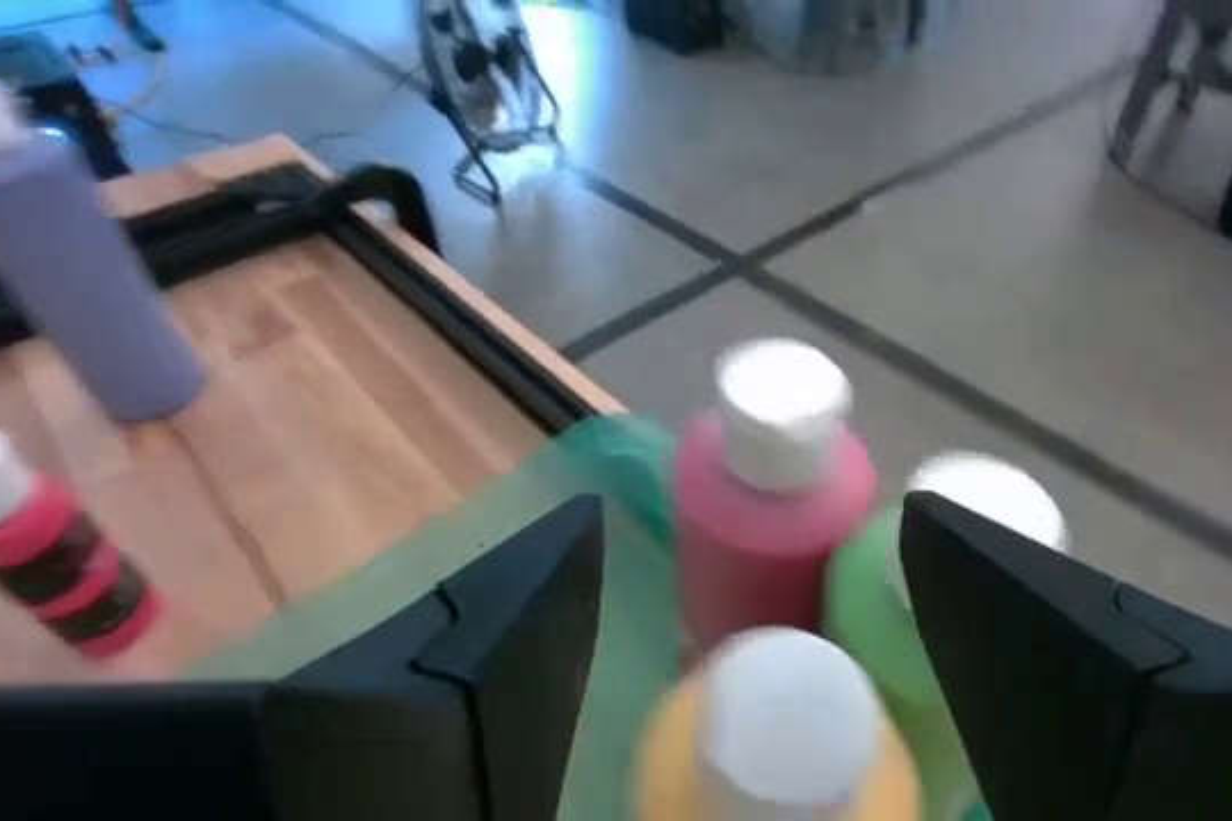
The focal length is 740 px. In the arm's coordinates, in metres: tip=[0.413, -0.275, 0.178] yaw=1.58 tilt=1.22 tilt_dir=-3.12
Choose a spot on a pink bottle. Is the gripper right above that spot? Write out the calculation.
Pink bottle: at (776, 470)
Spot straight below the gripper: below the picture
Error right in the picture ≈ 0.005 m
Error up in the picture ≈ 0.040 m
Picture right, in the arm's axes = (cos(yaw), sin(yaw)) = (cos(1.58), sin(1.58)) = (-0.009, 1.000)
Picture up, in the arm's axes = (-sin(yaw), cos(yaw)) = (-1.000, -0.009)
Move = error right * picture right + error up * picture up = 0.005 * (-0.009, 1.000) + 0.040 * (-1.000, -0.009) = (-0.040, 0.005) m
New position = tip + move = (0.413, -0.275) + (-0.040, 0.005) = (0.373, -0.270) m
Distance to move = sqrt((-0.040)^2 + 0.005^2) = 0.040 m
Lined up (within 0.02 m)? 0.040 >= 0.02, so no
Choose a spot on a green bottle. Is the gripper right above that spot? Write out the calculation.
Green bottle: at (868, 600)
Spot straight below the gripper: below the picture
Error right in the picture ≈ 0.022 m
Error up in the picture ≈ 0.018 m
Picture right, in the arm's axes = (cos(yaw), sin(yaw)) = (cos(1.58), sin(1.58)) = (-0.009, 1.000)
Picture up, in the arm's axes = (-sin(yaw), cos(yaw)) = (-1.000, -0.009)
Move = error right * picture right + error up * picture up = 0.022 * (-0.009, 1.000) + 0.018 * (-1.000, -0.009) = (-0.018, 0.022) m
New position = tip + move = (0.413, -0.275) + (-0.018, 0.022) = (0.395, -0.253) m
Distance to move = sqrt((-0.018)^2 + 0.022^2) = 0.028 m
Lined up (within 0.02 m)? 0.028 >= 0.02, so no
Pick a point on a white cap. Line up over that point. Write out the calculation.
White cap: at (781, 384)
Spot straight below the gripper: below the picture
Error right in the picture ≈ 0.006 m
Error up in the picture ≈ 0.052 m
Picture right, in the arm's axes = (cos(yaw), sin(yaw)) = (cos(1.58), sin(1.58)) = (-0.009, 1.000)
Picture up, in the arm's axes = (-sin(yaw), cos(yaw)) = (-1.000, -0.009)
Move = error right * picture right + error up * picture up = 0.006 * (-0.009, 1.000) + 0.052 * (-1.000, -0.009) = (-0.052, 0.006) m
New position = tip + move = (0.413, -0.275) + (-0.052, 0.006) = (0.361, -0.269) m
Distance to move = sqrt((-0.052)^2 + 0.006^2) = 0.052 m
Lined up before moving (within 0.02 m)? 0.052 >= 0.02, so no
